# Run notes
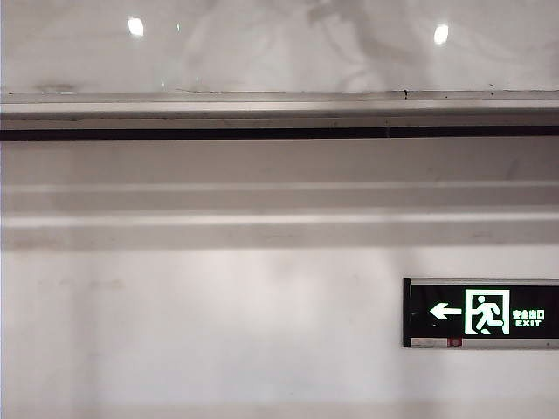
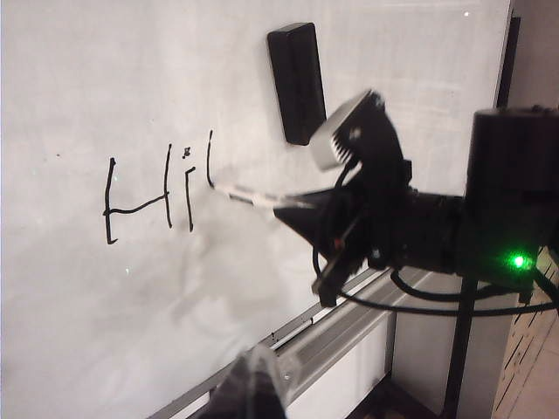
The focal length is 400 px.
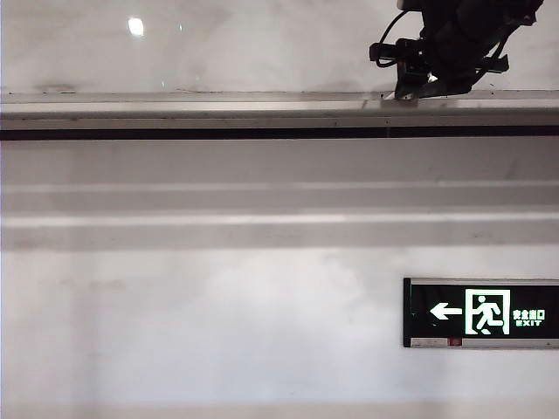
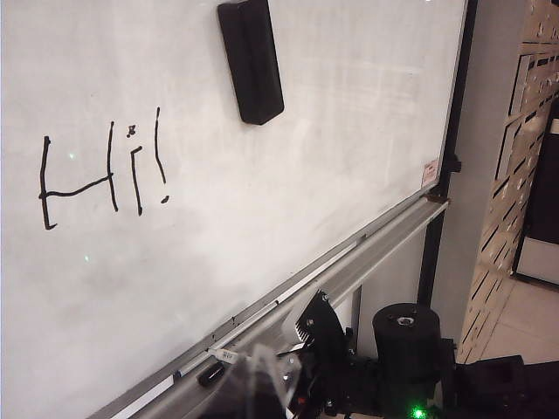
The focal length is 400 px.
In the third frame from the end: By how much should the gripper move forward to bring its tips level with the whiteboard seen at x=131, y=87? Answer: 260 mm
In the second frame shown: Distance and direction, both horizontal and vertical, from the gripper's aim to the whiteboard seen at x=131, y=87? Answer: 117 mm to the left and 11 mm up
